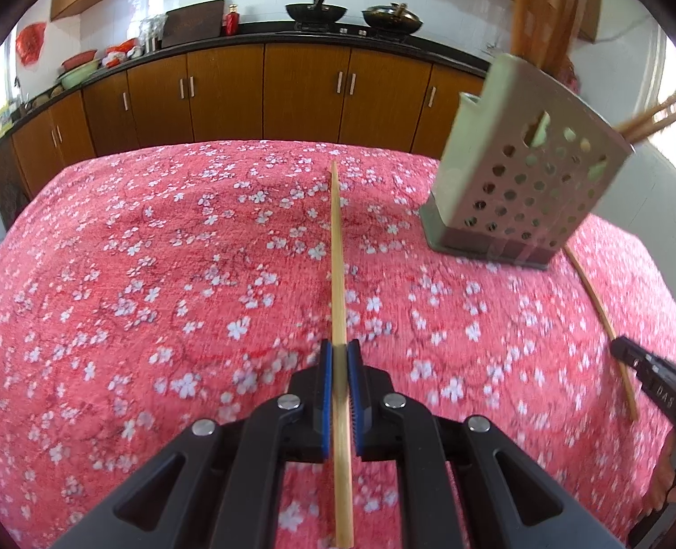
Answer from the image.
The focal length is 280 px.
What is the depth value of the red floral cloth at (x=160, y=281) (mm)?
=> 138 mm
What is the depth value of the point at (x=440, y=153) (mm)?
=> 1292 mm
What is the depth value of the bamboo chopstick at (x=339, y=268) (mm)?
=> 153 mm
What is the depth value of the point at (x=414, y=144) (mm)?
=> 1262 mm
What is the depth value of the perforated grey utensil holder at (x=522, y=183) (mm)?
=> 137 mm
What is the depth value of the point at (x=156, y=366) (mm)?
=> 106 mm
